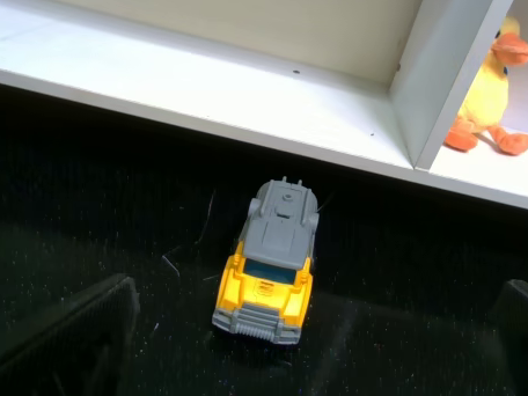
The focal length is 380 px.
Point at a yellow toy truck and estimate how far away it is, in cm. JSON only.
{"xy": [268, 278], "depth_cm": 22.6}
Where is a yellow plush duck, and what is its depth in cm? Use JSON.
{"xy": [512, 52], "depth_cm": 32.7}
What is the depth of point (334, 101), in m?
0.38
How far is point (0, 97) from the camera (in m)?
0.43
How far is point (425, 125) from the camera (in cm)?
29.8
